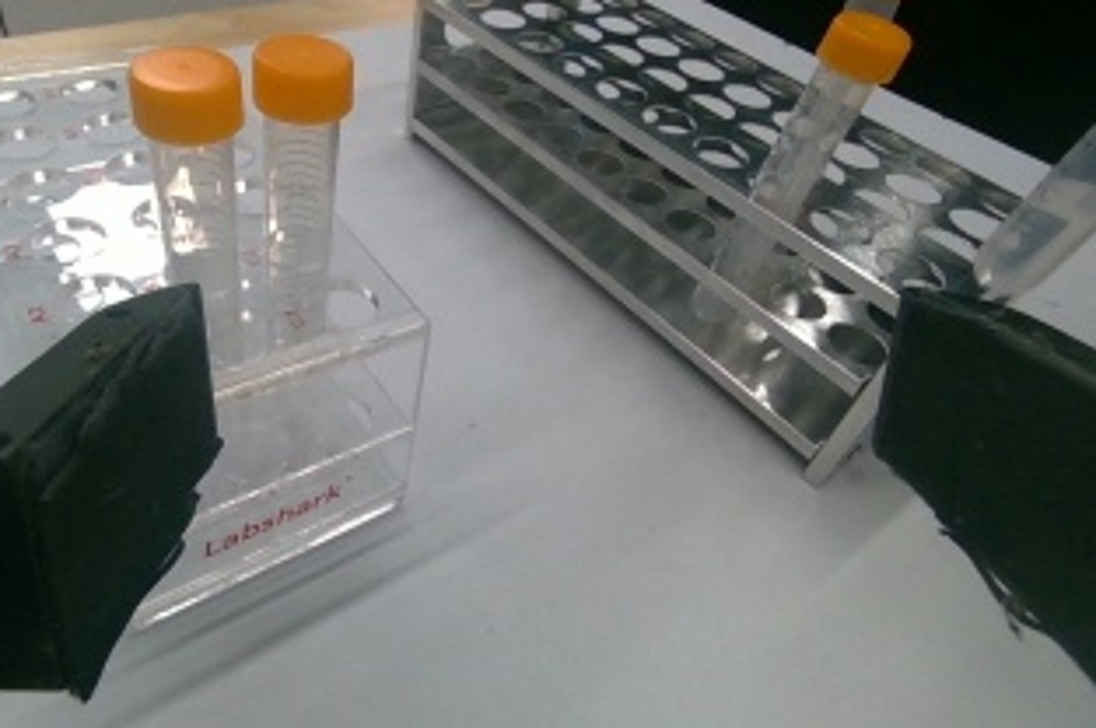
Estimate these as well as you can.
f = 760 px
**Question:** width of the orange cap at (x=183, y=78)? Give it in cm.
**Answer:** The orange cap at (x=183, y=78): about 1.9 cm.

